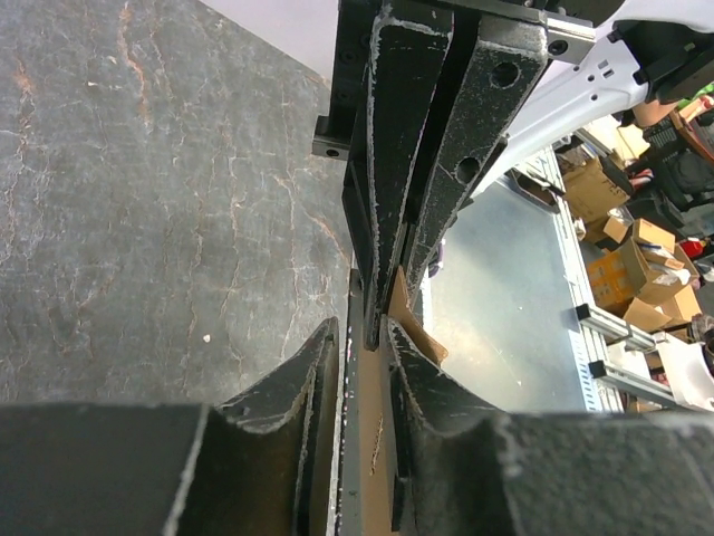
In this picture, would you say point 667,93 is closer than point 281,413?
No

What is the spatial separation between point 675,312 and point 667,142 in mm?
1624

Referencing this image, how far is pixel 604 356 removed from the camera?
80.9 cm

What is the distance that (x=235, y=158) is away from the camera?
0.512 metres

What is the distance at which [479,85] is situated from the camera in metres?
0.128

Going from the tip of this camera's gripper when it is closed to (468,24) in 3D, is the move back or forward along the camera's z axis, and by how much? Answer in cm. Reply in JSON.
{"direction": "back", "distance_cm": 2.5}

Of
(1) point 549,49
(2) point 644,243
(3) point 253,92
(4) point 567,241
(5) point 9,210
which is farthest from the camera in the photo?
(2) point 644,243

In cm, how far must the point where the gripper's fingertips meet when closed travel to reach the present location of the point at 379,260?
2.6

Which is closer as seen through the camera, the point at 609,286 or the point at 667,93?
the point at 667,93

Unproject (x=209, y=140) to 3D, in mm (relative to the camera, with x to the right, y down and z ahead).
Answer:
(-177, -148, 499)

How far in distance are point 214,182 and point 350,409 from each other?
28.5 centimetres

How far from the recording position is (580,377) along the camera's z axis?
2.434 feet

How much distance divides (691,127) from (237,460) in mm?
3717

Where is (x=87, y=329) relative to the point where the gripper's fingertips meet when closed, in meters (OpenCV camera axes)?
(-0.219, 0.029, 0.198)

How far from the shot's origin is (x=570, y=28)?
5.26 inches

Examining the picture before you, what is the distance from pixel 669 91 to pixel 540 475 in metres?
0.480

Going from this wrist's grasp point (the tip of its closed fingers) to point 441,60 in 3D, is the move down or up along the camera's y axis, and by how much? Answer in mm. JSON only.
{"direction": "up", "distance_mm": 78}

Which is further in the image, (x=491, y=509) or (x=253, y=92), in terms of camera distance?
(x=253, y=92)

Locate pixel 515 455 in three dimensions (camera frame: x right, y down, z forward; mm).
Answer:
(11, 13, 31)

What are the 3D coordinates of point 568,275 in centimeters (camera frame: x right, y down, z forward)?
(41.4, 1.3, 88.2)

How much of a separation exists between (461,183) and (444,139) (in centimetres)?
1.7

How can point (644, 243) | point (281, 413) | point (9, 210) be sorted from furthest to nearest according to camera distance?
point (644, 243) > point (9, 210) > point (281, 413)

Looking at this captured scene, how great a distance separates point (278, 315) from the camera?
0.455 meters

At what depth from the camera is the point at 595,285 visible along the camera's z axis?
2.490 metres

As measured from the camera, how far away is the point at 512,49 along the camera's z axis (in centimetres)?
11.9

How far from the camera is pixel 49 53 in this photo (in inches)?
16.90

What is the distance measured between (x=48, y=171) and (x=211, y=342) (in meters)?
0.206
